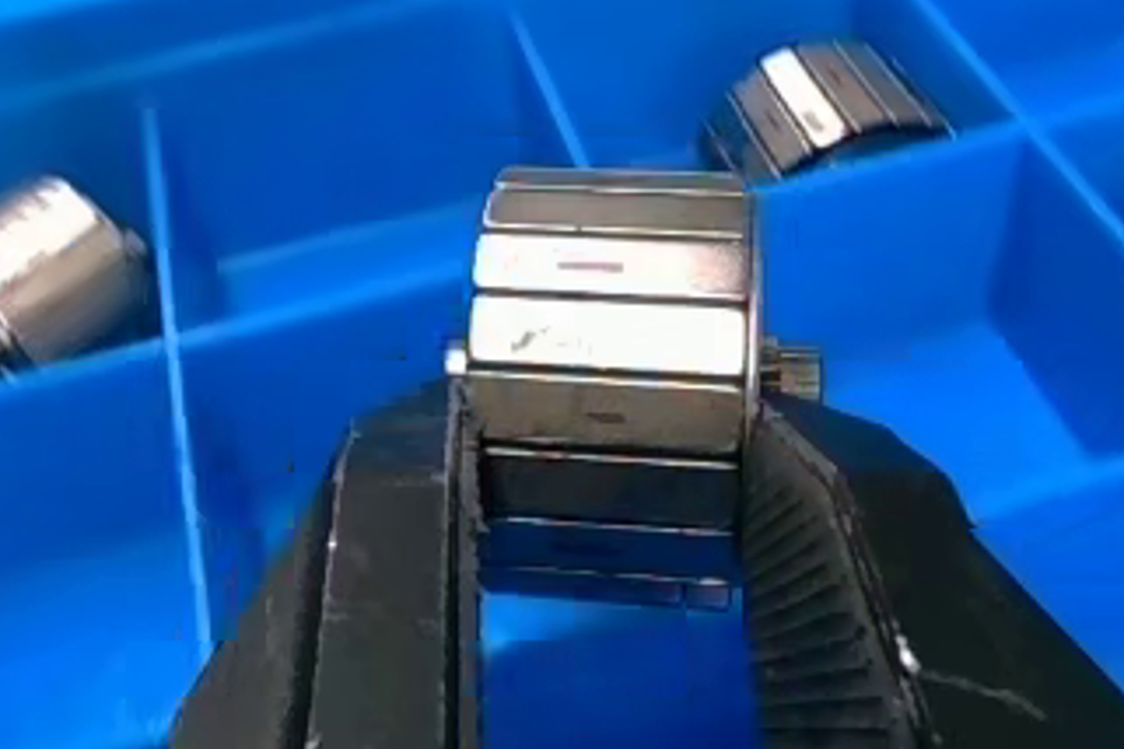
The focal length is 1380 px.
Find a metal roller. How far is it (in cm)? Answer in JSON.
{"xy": [618, 306], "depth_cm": 9.7}
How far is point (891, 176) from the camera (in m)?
0.158
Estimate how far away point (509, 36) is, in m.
0.177
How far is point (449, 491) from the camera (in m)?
0.079
